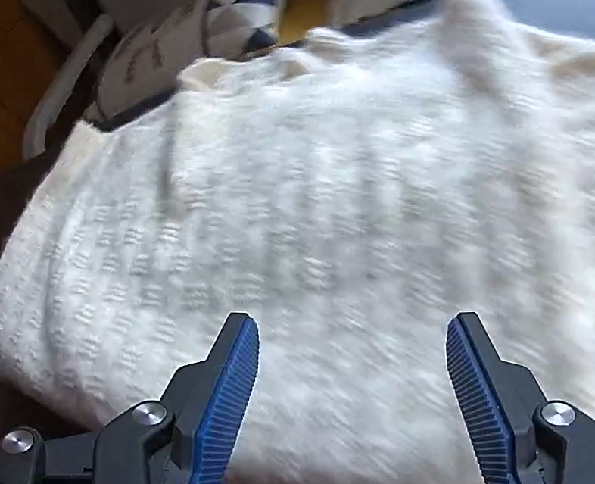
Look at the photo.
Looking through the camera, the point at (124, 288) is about 24.2 cm away.
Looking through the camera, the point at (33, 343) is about 25.7 cm away.
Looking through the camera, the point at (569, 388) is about 11.4 cm away.
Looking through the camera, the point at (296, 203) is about 20.3 cm away.
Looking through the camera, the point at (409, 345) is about 15.5 cm away.
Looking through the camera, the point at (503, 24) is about 19.4 cm away.
